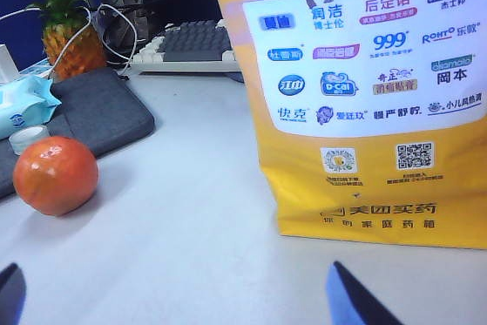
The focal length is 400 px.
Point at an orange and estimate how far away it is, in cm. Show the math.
Position in the image: (56, 176)
Opposite edges: (28, 146), (84, 203)
Size in the image = √((84 − 28)² + (203 − 146)²) = 80 px
True size ≈ 7.9 cm
Depth = focal length × true size ÷ size in the image = 400 × 7.9 ÷ 80 = 39.5 cm
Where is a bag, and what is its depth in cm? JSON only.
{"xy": [365, 81], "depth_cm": 21.1}
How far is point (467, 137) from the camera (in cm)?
22.1
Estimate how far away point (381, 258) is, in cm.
28.5
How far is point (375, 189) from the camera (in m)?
0.255
